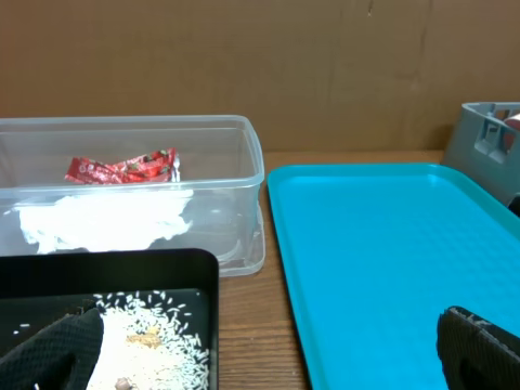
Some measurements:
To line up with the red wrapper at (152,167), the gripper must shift left.
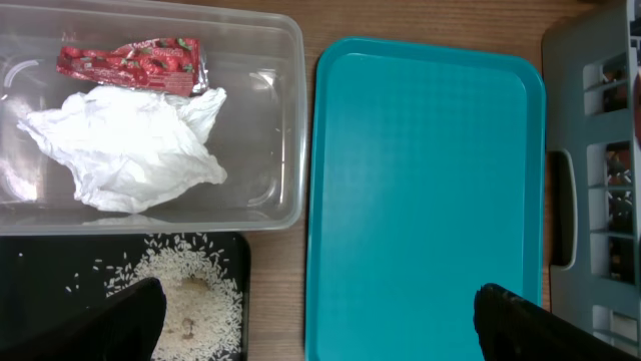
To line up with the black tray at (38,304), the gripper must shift left.
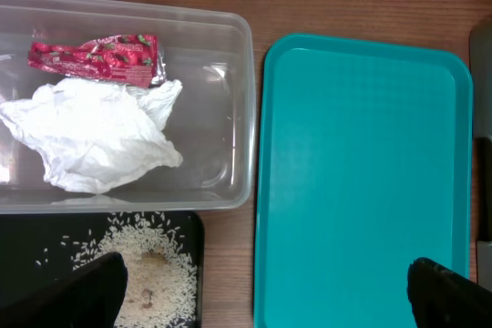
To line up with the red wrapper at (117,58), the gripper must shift left.
